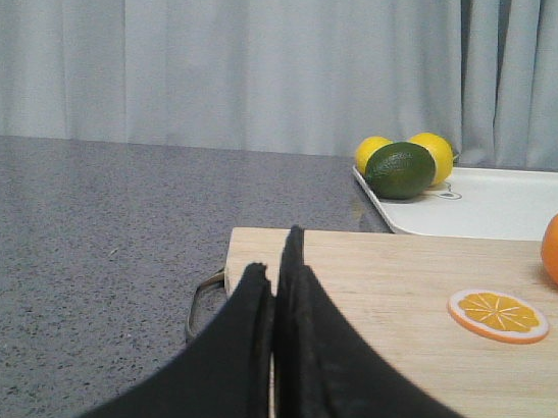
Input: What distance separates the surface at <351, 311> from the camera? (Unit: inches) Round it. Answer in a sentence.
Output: The surface at <351, 311> has a depth from the camera of 12 in.
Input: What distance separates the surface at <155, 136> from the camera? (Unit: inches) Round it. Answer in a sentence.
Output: The surface at <155, 136> has a depth from the camera of 30 in.
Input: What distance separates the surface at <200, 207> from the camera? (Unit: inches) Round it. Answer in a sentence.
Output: The surface at <200, 207> has a depth from the camera of 21 in.
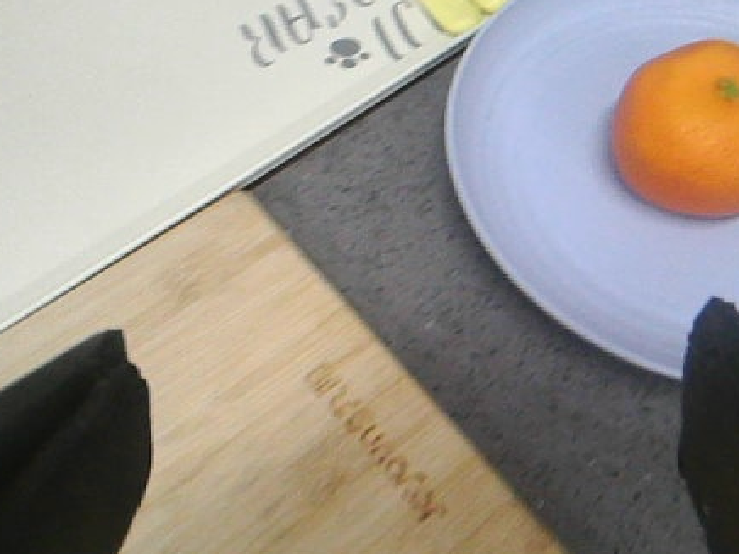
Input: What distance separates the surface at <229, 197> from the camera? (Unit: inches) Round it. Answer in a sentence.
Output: The surface at <229, 197> has a depth from the camera of 14 in.
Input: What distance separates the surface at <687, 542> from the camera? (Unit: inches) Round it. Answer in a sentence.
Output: The surface at <687, 542> has a depth from the camera of 11 in.
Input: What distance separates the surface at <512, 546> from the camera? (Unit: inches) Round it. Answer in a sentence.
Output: The surface at <512, 546> has a depth from the camera of 11 in.
